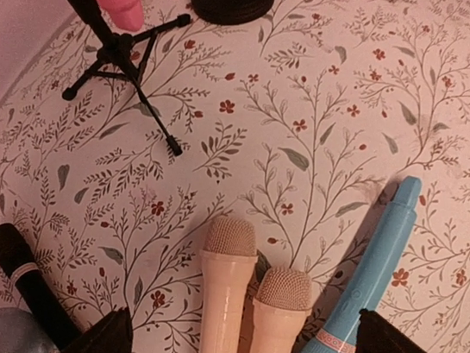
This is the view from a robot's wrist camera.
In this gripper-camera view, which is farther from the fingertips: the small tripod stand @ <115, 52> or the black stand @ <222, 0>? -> the black stand
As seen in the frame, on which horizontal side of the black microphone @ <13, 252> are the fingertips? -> right
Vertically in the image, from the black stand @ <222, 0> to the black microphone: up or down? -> down
